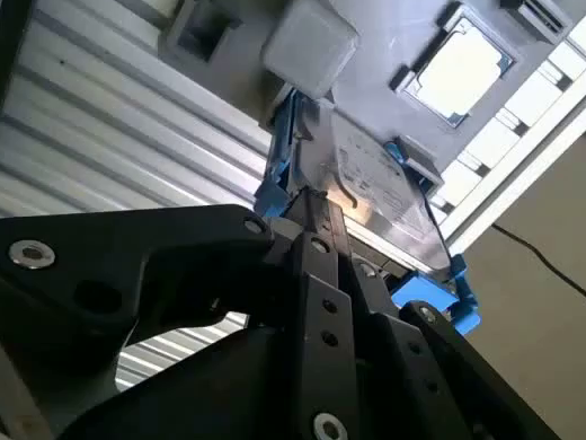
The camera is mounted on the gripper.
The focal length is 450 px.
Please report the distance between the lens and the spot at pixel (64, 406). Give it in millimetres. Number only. 62
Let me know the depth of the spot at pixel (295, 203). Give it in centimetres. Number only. 15.2
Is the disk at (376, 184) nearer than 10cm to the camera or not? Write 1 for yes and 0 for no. 0
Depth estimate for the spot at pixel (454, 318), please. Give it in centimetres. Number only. 20.5
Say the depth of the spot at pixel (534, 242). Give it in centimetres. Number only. 136.3
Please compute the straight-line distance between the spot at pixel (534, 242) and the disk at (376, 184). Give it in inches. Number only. 52.2
